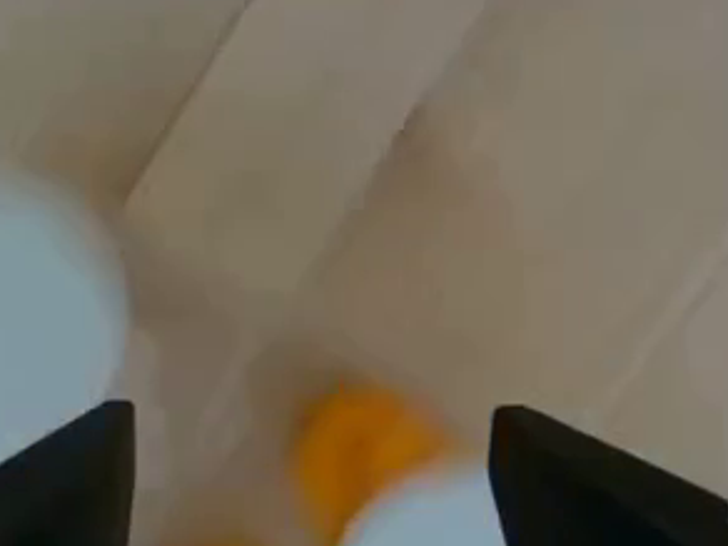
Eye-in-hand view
the surface at (86, 489) depth value: 8.1 cm.
camera-to-surface at (71, 514) distance: 7.6 cm.
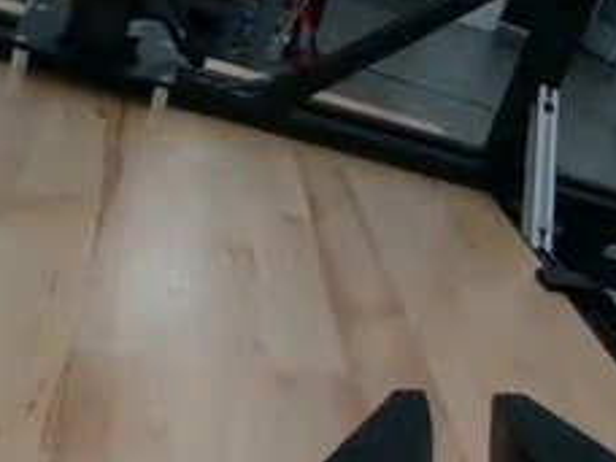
the surface at (209, 63) depth value: 82.8 cm.
camera-to-surface at (312, 255) distance: 57.4 cm.
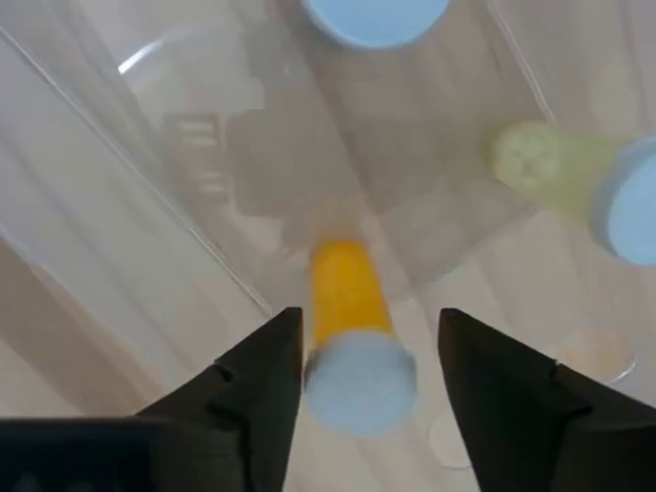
the surface at (397, 125) depth value: 14.7 cm.
camera-to-surface at (34, 305) distance: 16.3 cm.
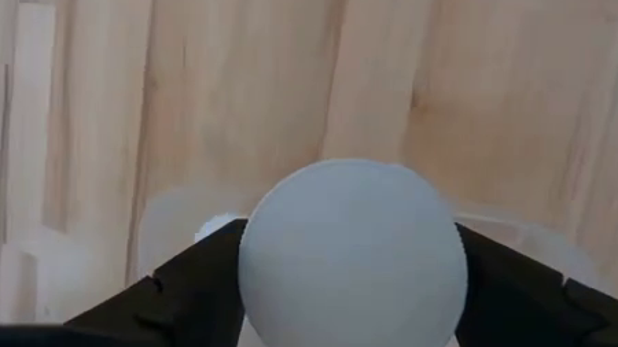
the surface at (565, 187) depth value: 21.9 cm.
camera-to-surface at (194, 135) distance: 28.8 cm.
